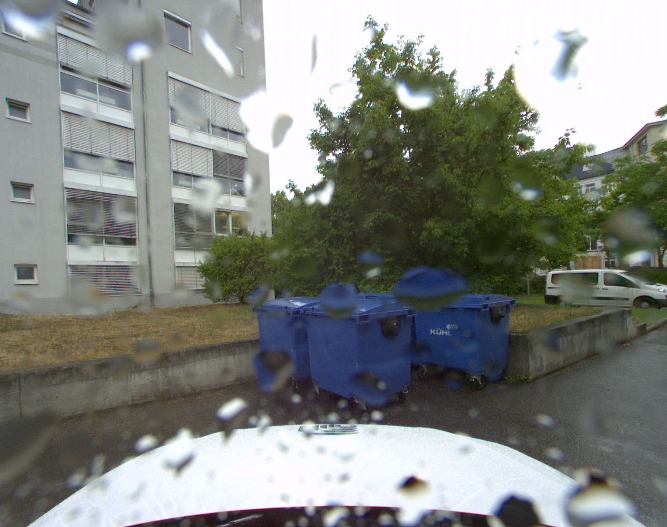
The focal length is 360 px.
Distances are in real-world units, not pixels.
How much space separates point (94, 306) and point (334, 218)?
11.5 metres

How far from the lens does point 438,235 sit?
28.4ft

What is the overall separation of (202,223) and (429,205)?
12.5 m

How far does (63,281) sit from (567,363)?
662 inches

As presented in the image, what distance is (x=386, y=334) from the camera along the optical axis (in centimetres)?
432

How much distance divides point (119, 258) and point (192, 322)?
8.80 m

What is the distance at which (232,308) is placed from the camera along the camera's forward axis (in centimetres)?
1338

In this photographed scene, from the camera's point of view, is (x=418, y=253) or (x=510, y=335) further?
(x=418, y=253)

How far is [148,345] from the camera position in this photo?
19.0ft

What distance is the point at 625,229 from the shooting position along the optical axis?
2915 centimetres

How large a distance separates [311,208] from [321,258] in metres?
1.61

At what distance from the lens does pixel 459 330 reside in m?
5.06

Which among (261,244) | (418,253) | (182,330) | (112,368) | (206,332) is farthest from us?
(261,244)

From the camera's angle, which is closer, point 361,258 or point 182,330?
point 182,330

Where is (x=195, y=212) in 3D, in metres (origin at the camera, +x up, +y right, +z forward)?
(2.57, -7.06, 18.29)

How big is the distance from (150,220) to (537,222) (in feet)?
51.3

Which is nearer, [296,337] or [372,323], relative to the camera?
[372,323]

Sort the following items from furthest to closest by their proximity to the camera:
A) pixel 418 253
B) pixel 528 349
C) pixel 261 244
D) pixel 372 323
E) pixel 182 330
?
pixel 261 244 > pixel 418 253 > pixel 182 330 > pixel 528 349 > pixel 372 323

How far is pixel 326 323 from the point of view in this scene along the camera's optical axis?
4511 millimetres

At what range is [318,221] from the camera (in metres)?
9.69

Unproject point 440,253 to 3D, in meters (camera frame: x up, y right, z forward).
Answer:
(0.30, 3.47, 11.85)

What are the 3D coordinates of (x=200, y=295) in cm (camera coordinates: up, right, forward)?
(-164, -686, 1806)

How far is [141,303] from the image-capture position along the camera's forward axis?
1506 centimetres
